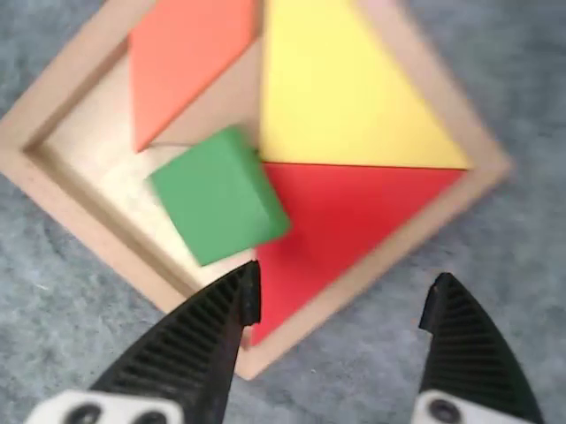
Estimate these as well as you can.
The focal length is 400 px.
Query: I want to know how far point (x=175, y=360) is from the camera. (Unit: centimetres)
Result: 8.5cm
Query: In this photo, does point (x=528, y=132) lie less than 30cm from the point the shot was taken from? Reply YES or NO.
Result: YES
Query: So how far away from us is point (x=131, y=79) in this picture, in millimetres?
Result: 126mm
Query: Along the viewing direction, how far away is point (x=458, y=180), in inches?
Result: 5.3in
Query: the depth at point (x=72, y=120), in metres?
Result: 0.132m
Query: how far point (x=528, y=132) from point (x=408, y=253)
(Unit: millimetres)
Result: 58mm
